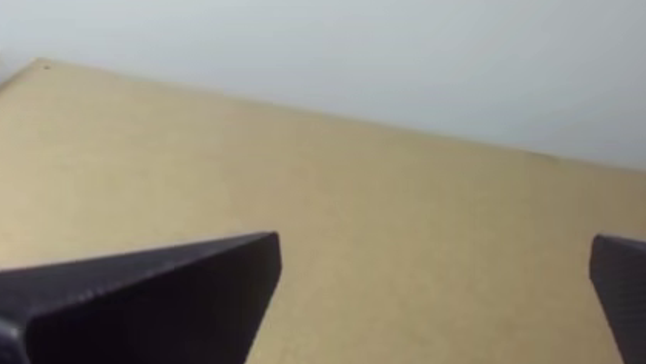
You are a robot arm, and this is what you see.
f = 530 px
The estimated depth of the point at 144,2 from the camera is 62.7cm.
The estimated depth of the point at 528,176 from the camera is 53.3cm.
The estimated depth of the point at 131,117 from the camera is 45.9cm.
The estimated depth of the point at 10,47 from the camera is 64.8cm.
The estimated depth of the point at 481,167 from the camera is 53.3cm.
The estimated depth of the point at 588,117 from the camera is 70.6cm.
